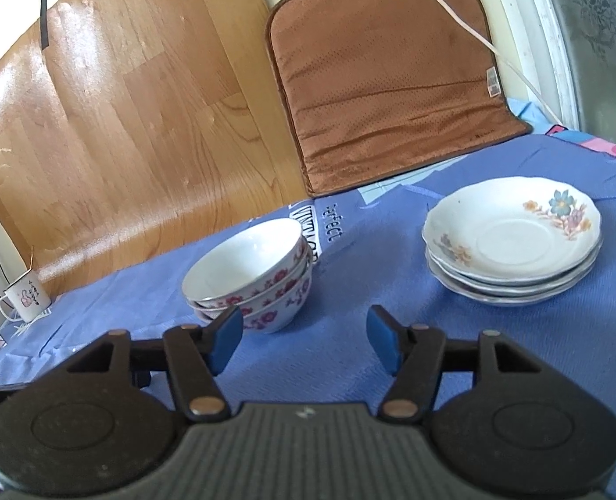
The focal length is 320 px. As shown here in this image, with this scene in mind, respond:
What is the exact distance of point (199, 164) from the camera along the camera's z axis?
0.512 metres

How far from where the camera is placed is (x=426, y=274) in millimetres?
207

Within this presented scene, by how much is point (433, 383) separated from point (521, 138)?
1.427 feet

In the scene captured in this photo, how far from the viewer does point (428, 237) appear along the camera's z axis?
186mm

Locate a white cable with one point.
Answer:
(450, 11)

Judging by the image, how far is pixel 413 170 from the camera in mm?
410

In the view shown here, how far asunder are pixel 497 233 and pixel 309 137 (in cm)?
35.9

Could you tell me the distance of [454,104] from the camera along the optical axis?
459mm

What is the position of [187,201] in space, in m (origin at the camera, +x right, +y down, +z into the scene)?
(-0.210, -0.083, 0.537)

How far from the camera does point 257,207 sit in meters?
0.517

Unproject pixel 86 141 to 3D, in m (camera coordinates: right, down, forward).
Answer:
(-0.408, -0.195, 0.475)

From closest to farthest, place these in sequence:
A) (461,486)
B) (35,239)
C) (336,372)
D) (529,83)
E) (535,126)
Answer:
(461,486) → (336,372) → (529,83) → (535,126) → (35,239)

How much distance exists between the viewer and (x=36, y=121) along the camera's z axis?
1.440 feet

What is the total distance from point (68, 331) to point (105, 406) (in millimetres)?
430

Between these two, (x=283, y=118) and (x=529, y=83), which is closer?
(x=529, y=83)

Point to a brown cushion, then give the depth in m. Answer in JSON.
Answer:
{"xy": [386, 84], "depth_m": 0.442}

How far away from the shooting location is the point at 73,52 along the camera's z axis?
1.281ft

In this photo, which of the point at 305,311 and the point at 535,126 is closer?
the point at 305,311

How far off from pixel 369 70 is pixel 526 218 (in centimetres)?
35.3
